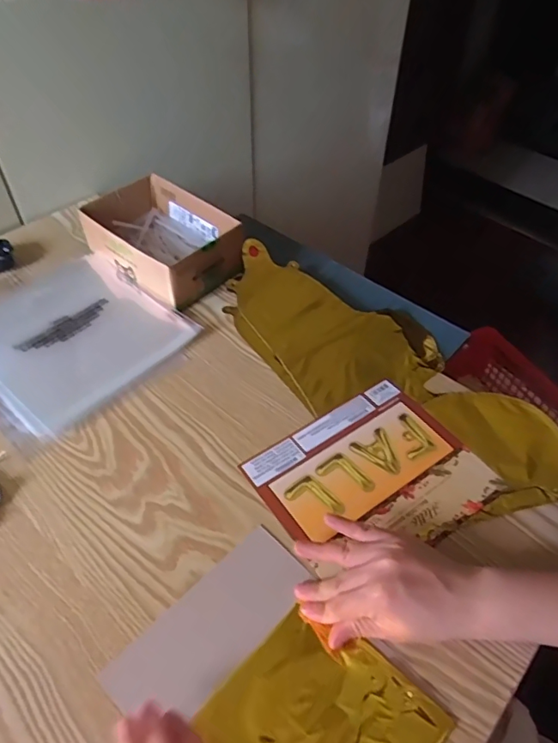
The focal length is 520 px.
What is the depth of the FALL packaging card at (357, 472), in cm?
49.4
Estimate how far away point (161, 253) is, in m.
0.638
